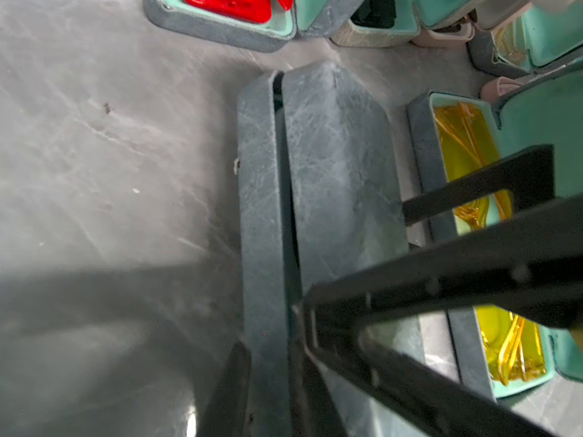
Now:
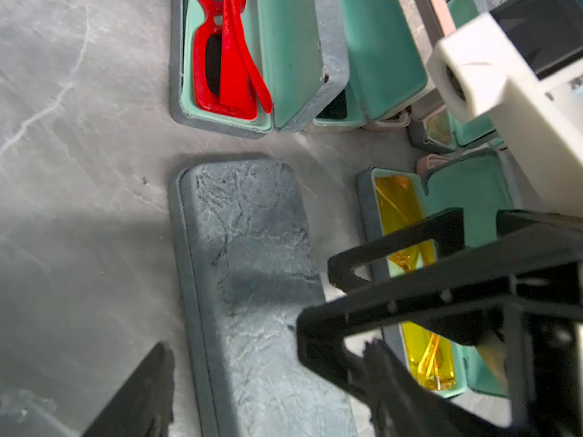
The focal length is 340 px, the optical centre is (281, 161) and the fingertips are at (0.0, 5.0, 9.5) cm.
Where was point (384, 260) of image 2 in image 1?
[449, 213]
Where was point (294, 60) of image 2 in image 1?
out of view
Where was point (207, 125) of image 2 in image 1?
[199, 27]
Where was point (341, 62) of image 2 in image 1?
out of view
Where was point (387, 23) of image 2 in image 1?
out of view
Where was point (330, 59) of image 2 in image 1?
out of view
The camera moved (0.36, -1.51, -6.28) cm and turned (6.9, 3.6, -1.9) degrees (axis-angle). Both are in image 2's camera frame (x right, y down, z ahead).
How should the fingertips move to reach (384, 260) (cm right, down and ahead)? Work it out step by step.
In image 1: (449, 213)
Lens distortion: small
Corrected for the turn = (449, 213) rotated by (-6.9, -3.6, 1.9) degrees = (425, 259)
Disparity in x = 425 - 384 = 41 px
Pixels from centre = 425 - 281 = 144 px
Depth = (focal length * move right - pixels from centre * move ahead) / disparity = (340 * 0.36 - 144 * (-6.28)) / 41 = (122.4 - (-904.32)) / 41 = 1026.72 / 41 = 25.0 cm
Right of the camera ≈ 7.6 cm
Down from the camera ≈ 6.8 cm
Offset = (right, down, depth) - fingertips = (7.6, 6.8, 25.0) - (0.0, 5.0, 9.5) = (7.6, 1.8, 15.5) cm
Would closing now pinch that exact spot? no
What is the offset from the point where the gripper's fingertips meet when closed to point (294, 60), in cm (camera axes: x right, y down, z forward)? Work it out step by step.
In image 1: out of view, so can't triangulate
Estimated depth ≈ 20.7 cm
Right of the camera ≈ 0.8 cm
Down from the camera ≈ -5.8 cm
Offset = (right, down, depth) - fingertips = (0.8, -5.8, 20.7) - (0.0, 5.0, 9.5) = (0.8, -10.8, 11.2) cm
Would closing now pinch that exact spot? no
